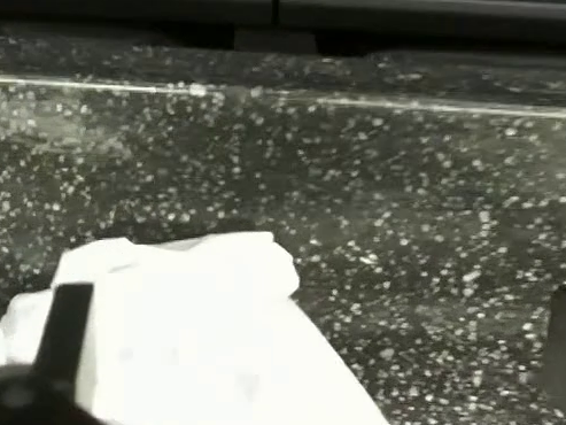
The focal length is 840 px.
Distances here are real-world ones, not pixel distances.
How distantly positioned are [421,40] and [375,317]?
199mm

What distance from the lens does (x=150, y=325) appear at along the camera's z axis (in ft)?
0.774

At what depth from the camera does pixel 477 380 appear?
303 millimetres

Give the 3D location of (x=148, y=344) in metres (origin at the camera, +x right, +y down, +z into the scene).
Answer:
(-0.038, 0.037, 0.234)

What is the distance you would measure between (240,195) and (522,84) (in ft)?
0.304

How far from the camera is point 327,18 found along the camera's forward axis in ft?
1.382

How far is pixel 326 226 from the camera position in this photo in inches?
10.66

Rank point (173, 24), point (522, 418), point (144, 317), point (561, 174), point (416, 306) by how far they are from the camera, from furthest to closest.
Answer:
point (173, 24) → point (522, 418) → point (416, 306) → point (561, 174) → point (144, 317)

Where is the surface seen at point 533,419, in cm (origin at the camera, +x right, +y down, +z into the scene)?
(8.6, 7.3, 31.3)

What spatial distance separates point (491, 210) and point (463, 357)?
2.23 inches

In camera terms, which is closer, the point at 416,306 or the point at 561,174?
the point at 561,174

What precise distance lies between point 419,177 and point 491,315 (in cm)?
5.8

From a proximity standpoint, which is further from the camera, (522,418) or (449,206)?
(522,418)

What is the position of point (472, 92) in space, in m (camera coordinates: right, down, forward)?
(0.056, -0.036, 0.262)

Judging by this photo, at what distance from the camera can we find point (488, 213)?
272mm

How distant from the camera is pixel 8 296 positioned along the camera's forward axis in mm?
276

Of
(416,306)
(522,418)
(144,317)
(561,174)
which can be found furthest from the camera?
(522,418)

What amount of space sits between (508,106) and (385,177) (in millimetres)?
40

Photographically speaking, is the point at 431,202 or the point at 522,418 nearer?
the point at 431,202

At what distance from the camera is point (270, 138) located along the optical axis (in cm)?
25.5

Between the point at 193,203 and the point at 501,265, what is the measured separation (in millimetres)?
100

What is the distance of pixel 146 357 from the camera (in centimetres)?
23.2

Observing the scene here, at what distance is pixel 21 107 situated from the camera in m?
0.245
